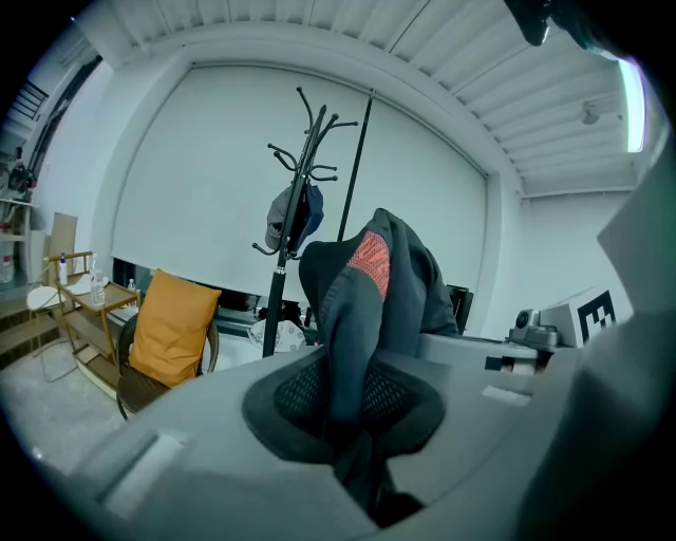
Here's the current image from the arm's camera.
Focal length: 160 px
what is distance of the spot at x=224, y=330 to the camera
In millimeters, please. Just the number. 934
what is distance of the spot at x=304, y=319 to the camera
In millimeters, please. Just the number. 1415
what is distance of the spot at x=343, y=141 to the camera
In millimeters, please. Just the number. 943
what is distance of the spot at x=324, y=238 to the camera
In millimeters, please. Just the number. 973
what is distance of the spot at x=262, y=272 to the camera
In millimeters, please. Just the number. 884
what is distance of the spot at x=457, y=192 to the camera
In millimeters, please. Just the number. 1298
